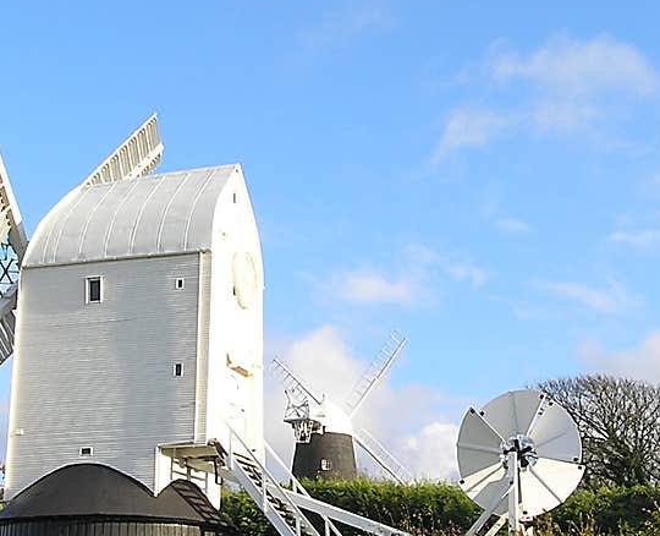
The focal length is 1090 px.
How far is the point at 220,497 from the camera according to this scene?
2468 centimetres

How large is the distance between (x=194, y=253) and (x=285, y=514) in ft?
19.1

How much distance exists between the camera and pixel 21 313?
2372 cm

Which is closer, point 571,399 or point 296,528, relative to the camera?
point 296,528

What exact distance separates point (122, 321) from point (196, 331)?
5.63 feet

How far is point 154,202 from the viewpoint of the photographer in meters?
23.9

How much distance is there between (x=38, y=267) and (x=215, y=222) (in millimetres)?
4204

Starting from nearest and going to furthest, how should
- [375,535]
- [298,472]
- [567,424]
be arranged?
[567,424] < [375,535] < [298,472]

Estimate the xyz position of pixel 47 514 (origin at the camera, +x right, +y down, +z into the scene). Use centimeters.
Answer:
(-528, 460, 2016)

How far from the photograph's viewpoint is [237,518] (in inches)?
966

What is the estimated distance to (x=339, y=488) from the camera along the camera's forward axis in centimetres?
2494

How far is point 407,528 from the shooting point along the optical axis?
21752 millimetres

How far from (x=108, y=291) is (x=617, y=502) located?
38.2 ft

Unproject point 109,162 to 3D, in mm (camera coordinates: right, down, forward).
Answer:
(-5587, -2673, 27548)

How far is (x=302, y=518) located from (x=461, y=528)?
4288 mm

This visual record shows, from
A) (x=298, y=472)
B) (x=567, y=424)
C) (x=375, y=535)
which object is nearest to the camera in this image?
(x=567, y=424)

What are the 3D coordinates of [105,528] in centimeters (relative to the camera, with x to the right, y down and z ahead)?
(-416, 482, 2005)

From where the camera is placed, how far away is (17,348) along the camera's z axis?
23.5 m

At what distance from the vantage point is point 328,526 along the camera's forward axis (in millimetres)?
21526

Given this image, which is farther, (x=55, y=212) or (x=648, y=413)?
(x=648, y=413)

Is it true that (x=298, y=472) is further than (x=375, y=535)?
Yes

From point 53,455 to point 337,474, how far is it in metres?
16.4

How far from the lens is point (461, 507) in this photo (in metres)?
23.8
